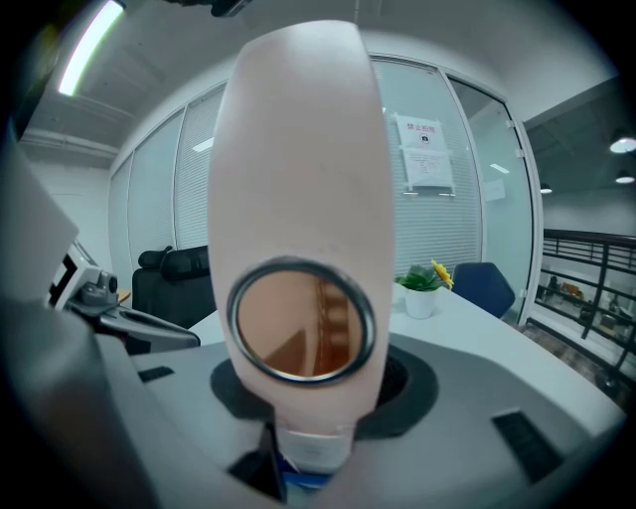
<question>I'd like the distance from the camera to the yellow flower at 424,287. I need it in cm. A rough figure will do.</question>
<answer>roughly 37 cm</answer>
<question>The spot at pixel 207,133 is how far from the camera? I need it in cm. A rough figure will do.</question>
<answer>roughly 76 cm</answer>
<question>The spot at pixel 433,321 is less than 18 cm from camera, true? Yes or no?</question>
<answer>no</answer>
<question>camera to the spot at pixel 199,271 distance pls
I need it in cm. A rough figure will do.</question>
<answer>roughly 73 cm</answer>
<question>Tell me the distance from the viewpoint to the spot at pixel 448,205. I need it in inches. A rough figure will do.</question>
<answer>roughly 28 in</answer>
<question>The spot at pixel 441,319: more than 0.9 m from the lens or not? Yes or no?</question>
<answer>no</answer>
